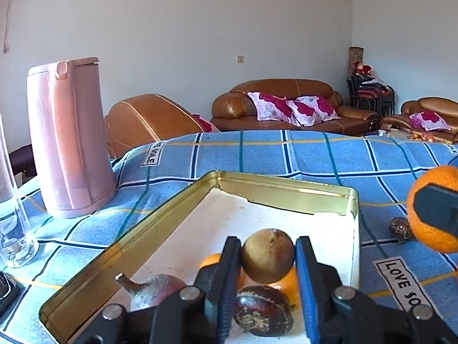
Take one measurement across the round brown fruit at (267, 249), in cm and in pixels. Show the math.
Real size ~ 2.4 cm
Opposite edges: (267, 229), (267, 283)
Apparent size = 283 - 229 = 54 px
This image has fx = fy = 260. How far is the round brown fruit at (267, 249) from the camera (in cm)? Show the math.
Distance = focal length * real size / apparent size = 260 * 2.4 / 54 = 11.6 cm
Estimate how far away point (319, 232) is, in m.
0.292
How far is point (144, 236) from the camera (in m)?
0.227
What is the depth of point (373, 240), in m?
0.280
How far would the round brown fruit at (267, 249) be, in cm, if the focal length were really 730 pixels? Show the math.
Distance = focal length * real size / apparent size = 730 * 2.4 / 54 = 32.4 cm
